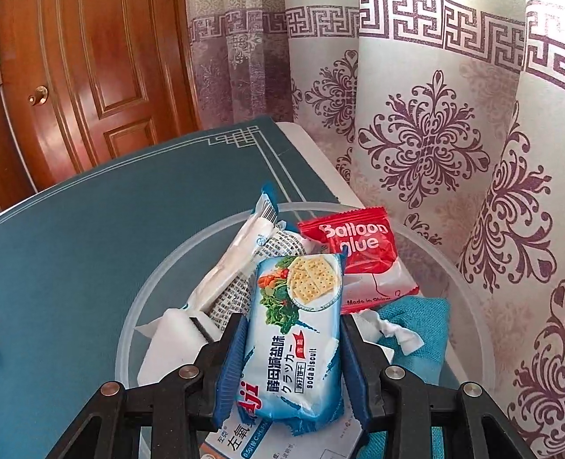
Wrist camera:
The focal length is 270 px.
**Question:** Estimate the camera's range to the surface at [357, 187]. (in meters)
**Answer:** 0.275 m

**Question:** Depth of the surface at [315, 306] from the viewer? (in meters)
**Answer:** 0.110 m

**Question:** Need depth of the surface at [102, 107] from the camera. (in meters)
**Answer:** 0.711 m

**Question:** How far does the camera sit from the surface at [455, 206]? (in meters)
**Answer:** 0.248 m

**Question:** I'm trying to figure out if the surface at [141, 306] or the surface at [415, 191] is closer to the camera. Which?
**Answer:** the surface at [141, 306]

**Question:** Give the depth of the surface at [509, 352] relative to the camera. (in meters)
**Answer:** 0.114 m

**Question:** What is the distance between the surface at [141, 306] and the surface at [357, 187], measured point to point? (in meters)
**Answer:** 0.229 m

